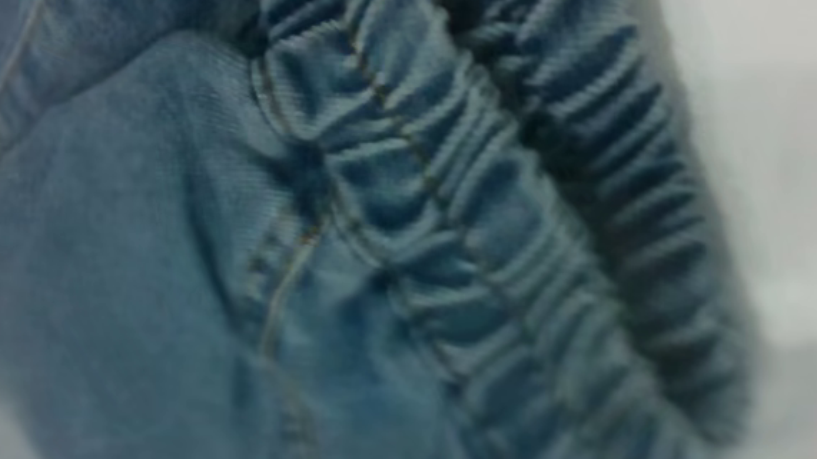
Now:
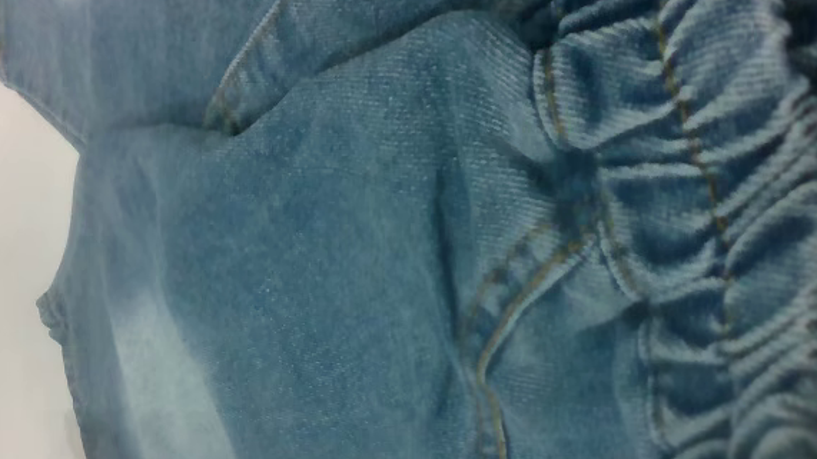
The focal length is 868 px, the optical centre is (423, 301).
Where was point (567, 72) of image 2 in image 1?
[281, 72]
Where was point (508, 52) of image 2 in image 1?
[228, 60]
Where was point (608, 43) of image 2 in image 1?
[311, 44]
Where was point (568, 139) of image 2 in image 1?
[293, 131]
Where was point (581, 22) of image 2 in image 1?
[286, 30]
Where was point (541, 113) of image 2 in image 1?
[266, 111]
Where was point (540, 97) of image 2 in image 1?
[262, 97]
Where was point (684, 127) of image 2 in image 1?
[386, 107]
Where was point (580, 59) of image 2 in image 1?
[290, 60]
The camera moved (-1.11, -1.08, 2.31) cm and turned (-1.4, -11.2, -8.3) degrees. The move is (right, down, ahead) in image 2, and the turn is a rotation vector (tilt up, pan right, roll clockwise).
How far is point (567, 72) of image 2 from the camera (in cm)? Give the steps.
In image 1: (281, 72)
Lens distortion: small
Corrected for the turn = (281, 72) rotated by (1.4, 11.2, 8.3) degrees = (487, 45)
Shift in x = 487 − 567 = -80 px
Pixels from centre = 487 − 423 = 64 px
Depth = (focal length × move right − pixels from centre × move ahead) ÷ shift = (868 × (-1.11) − 64 × 2.31) ÷ (-80) = (-963.48 − 147.84) ÷ (-80) = -1111.32 ÷ (-80) = 13.9 cm
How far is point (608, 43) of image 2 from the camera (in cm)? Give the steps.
In image 1: (311, 44)
Lens distortion: small
Corrected for the turn = (311, 44) rotated by (1.4, 11.2, 8.3) degrees = (521, 20)
Shift in x = 521 − 608 = -87 px
Pixels from centre = 521 − 423 = 98 px
Depth = (focal length × move right − pixels from centre × move ahead) ÷ shift = (868 × (-1.11) − 98 × 2.31) ÷ (-87) = (-963.48 − 226.38) ÷ (-87) = -1189.86 ÷ (-87) = 13.7 cm
